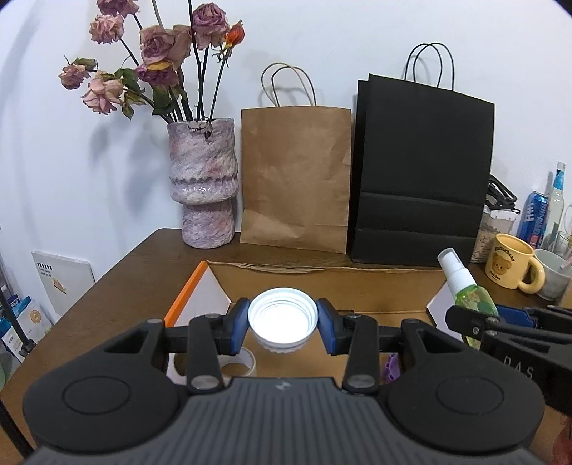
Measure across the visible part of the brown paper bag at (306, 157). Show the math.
Real span: about 20.8 cm
Edges: (241, 156), (350, 159)
Span in the image = sqrt((350 - 241)^2 + (159 - 156)^2) = 109 px
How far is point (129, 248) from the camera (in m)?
0.674
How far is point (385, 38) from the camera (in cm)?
39.8
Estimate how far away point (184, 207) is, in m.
0.491
